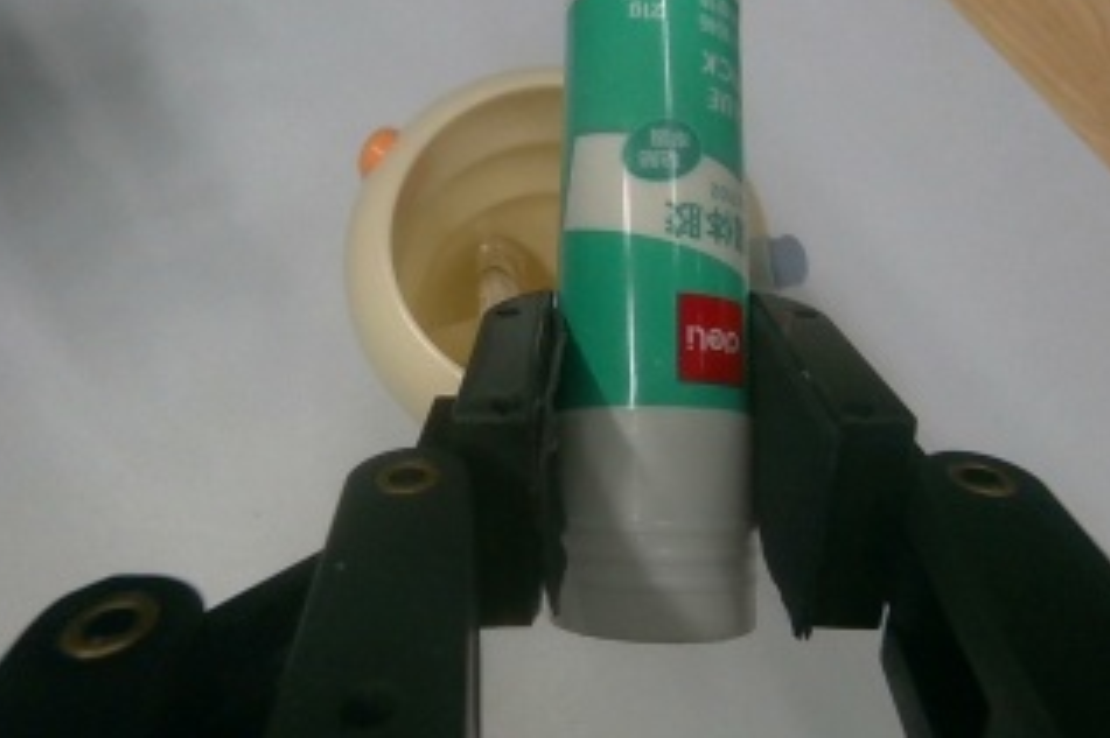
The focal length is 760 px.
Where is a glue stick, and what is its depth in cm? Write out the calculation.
Position in the image: (653, 271)
Edge pixels: (562, 271), (744, 271)
Apparent size = 744 - 562 = 182 px
True size: about 2.2 cm
Distance = focal length * true size / apparent size = 760 * 2.2 / 182 = 9.2 cm
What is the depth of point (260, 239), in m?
0.273
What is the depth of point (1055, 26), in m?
0.339
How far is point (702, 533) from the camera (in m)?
0.083
